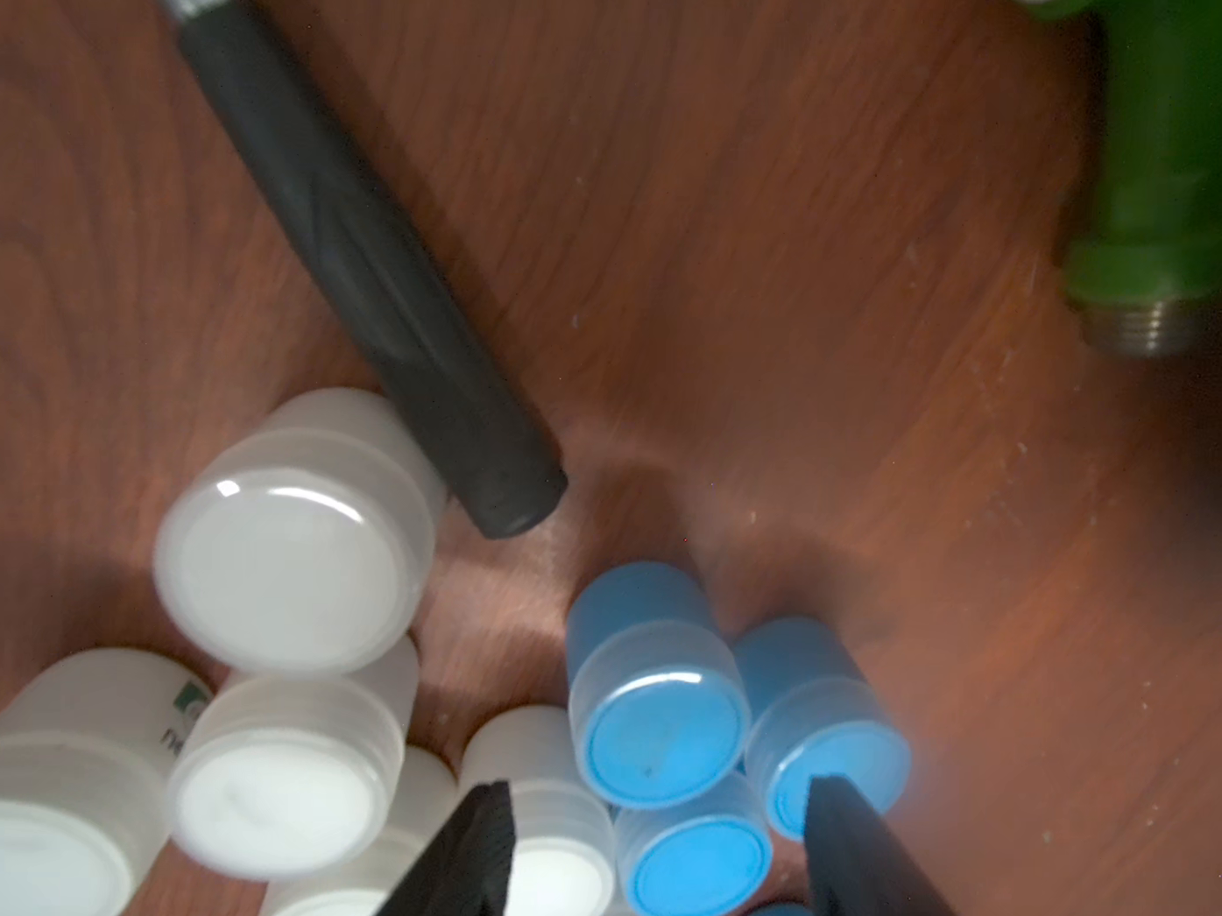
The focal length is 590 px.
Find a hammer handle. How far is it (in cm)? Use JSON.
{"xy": [365, 224], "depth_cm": 9.0}
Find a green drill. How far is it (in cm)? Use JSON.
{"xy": [1155, 106], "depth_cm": 9.7}
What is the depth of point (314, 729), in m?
0.098
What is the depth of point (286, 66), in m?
0.081
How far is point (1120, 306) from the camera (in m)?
0.108
